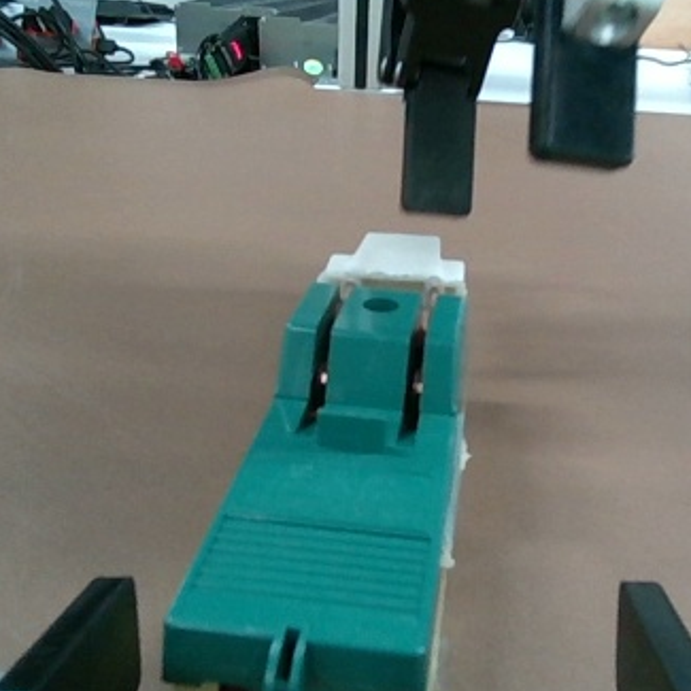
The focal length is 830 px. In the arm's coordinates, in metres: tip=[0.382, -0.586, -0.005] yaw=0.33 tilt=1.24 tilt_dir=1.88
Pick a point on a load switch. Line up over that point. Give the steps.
Load switch: at (326, 543)
Where the gripper would land: (378, 629)
Gap right in the picture ≈ -0.010 m
Gap up in the picture ≈ -0.006 m (measured in the arm's xy plane; from this camera angle, the point appears above the landing spot)
Picture right, in the arm's axes = (cos(yaw), sin(yaw)) = (cos(0.33), sin(0.33)) = (0.946, 0.324)
Picture up, in the arm's axes = (-sin(yaw), cos(yaw)) = (-0.324, 0.946)
Move = gap right × picture right + gap up × picture up = -0.010 × (0.946, 0.324) + (-0.006) × (-0.324, 0.946) = (-0.008, -0.009) m
Target = tip + move = (0.382, -0.586) + (-0.008, -0.009) = (0.374, -0.595) m
Length of the move = √((-0.008)² + (-0.009)²) = 0.012 m
Lined up to begin with (within 0.02 m)? 0.012 < 0.02, so yes
